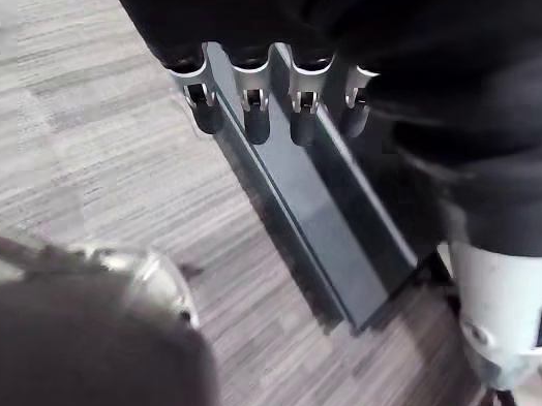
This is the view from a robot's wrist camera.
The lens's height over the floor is 62.4 centimeters.
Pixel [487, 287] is 56.4 centimeters above the floor.
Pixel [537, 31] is 60.5 centimeters above the floor.
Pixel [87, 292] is 41.3 centimeters above the floor.
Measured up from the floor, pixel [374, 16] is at 58.9 centimeters.
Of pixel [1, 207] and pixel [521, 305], pixel [521, 305] is higher.
